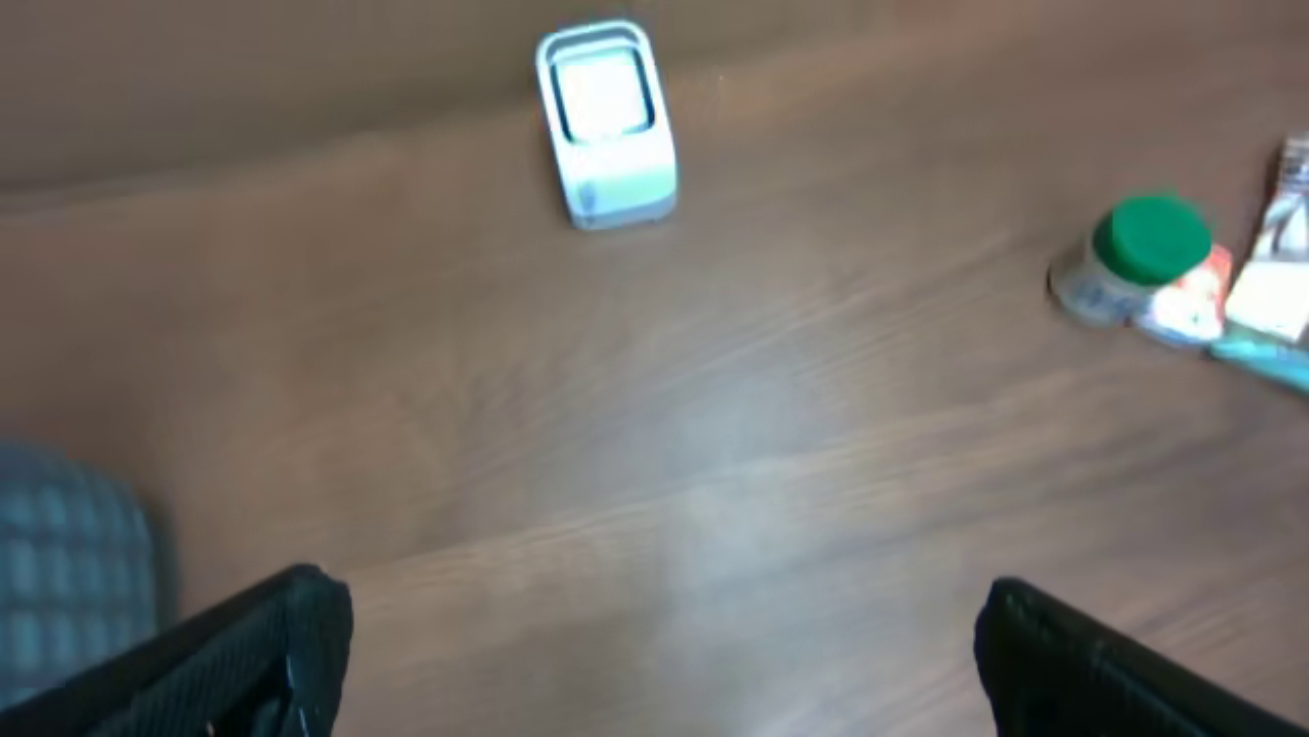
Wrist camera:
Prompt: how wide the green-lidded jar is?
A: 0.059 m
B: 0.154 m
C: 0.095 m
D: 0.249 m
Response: A

